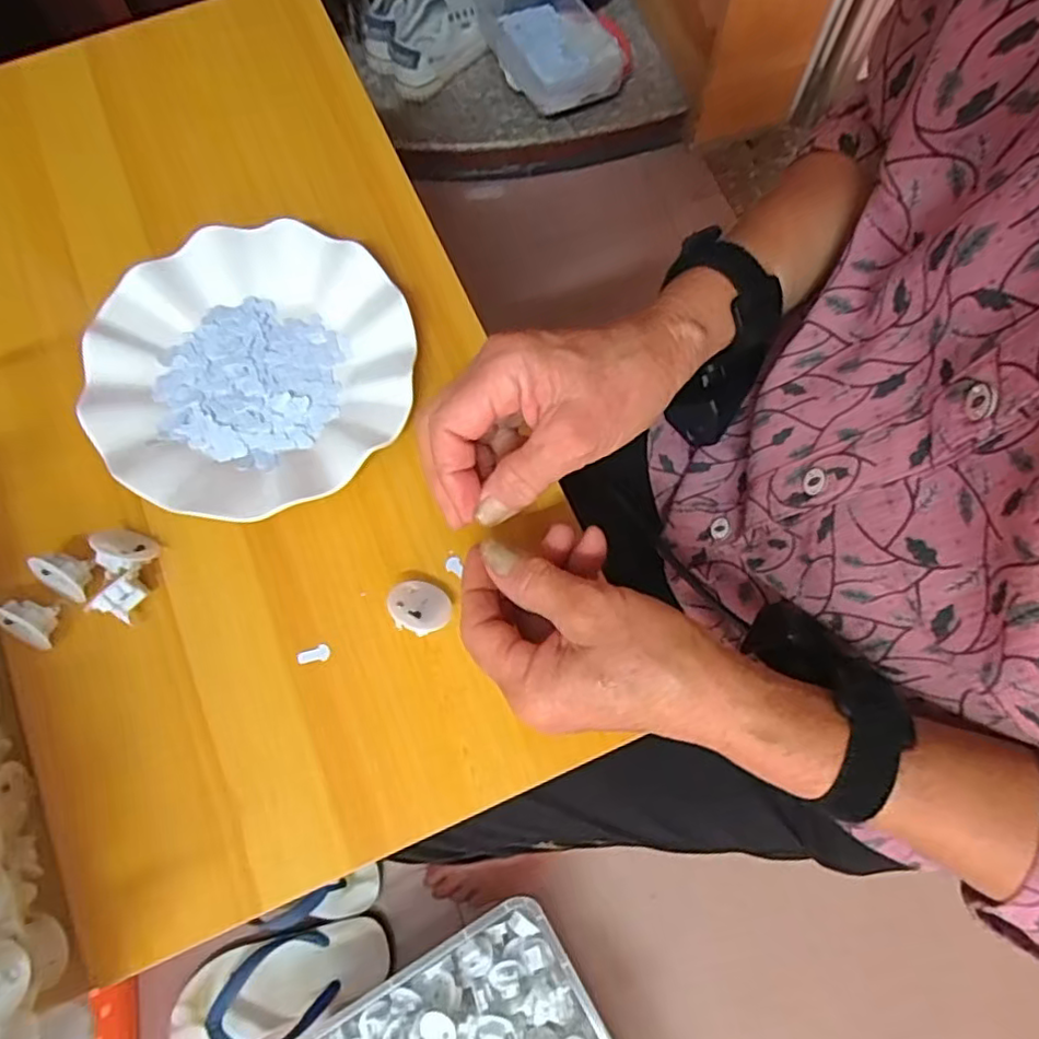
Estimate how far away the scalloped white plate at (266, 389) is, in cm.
39.1
